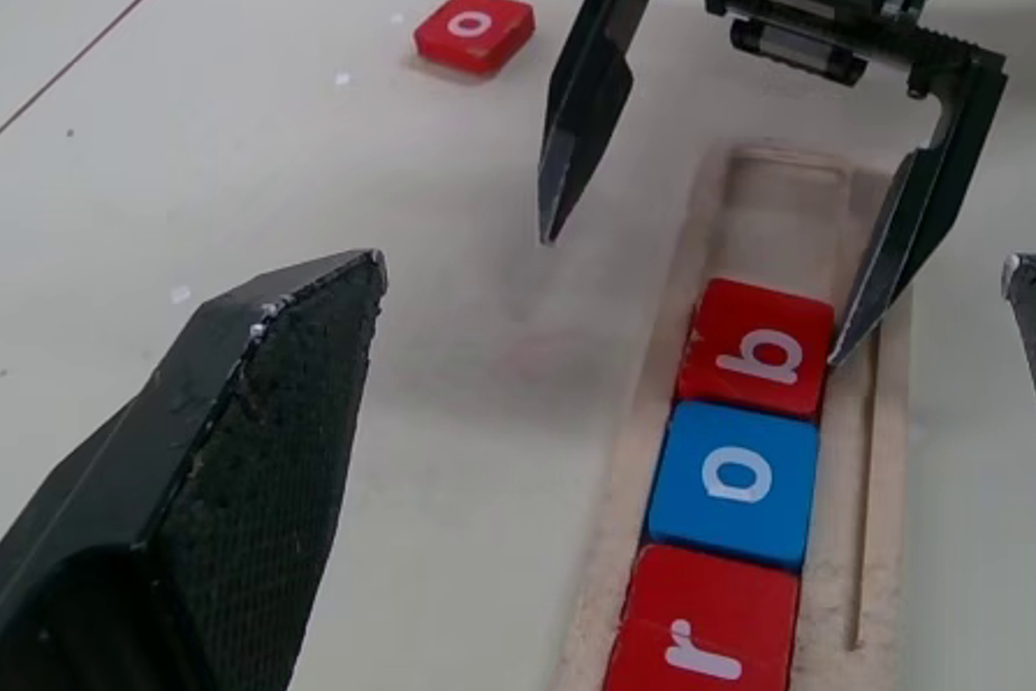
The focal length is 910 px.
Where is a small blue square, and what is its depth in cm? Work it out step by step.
Location: (733, 490)
Edge pixels: (658, 466), (812, 499)
Span in pixels = √((812 − 658)² + (499 − 466)²) = 157 px
Physical span ≈ 3.2 cm
Depth = focal length × physical span / span in pixels = 910 × 3.2 / 157 = 18.5 cm
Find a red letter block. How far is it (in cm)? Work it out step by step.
Location: (476, 31)
Edge pixels: (429, 18), (522, 45)
Span in pixels = √((522 − 429)² + (45 − 18)²) = 97 px
Physical span ≈ 3.3 cm
Depth = focal length × physical span / span in pixels = 910 × 3.3 / 97 = 31.0 cm
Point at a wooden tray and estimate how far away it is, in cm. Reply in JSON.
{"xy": [779, 216], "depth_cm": 24.3}
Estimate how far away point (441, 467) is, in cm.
19.8
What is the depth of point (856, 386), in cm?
20.5
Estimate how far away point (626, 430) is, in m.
0.201
